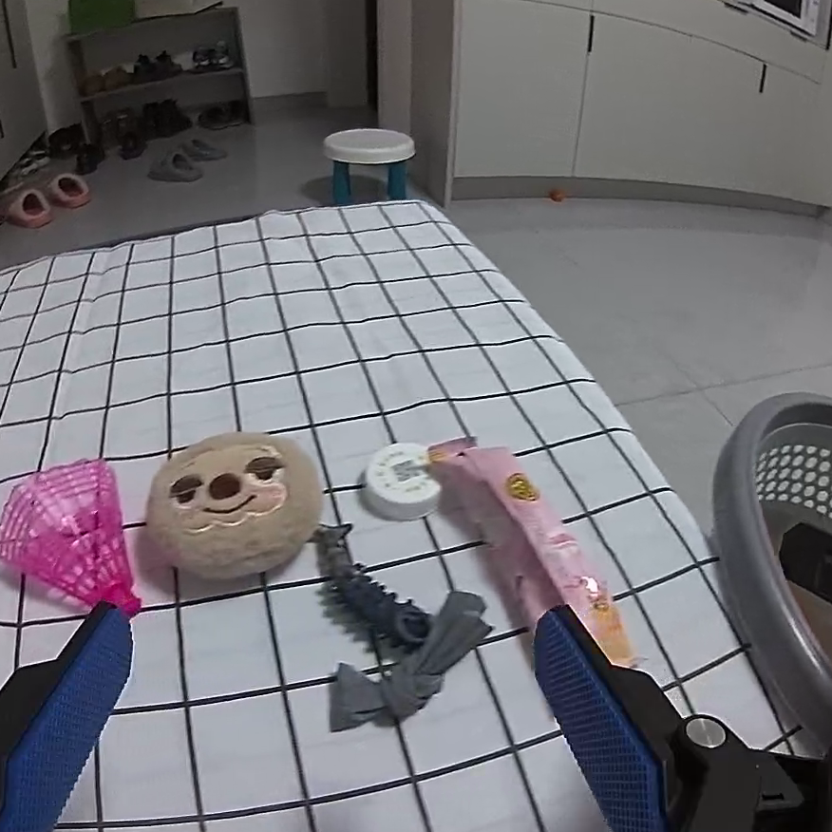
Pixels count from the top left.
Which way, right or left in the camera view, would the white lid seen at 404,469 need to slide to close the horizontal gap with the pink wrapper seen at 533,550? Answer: right
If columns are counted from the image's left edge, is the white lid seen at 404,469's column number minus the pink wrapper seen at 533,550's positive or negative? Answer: negative
